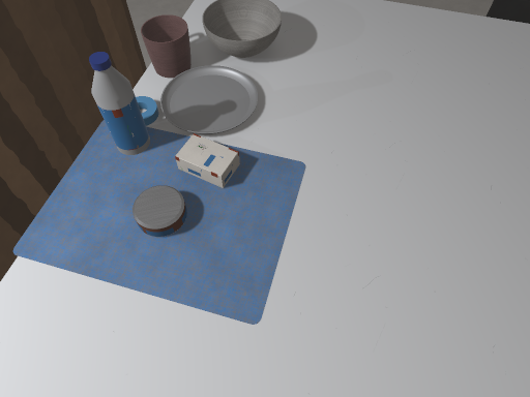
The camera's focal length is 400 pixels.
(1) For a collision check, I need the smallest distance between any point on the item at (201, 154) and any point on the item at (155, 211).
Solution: 5cm
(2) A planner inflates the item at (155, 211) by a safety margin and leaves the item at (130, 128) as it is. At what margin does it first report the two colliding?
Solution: 11cm
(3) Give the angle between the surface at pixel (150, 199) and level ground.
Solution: 0°
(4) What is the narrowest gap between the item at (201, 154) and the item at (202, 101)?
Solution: 2cm
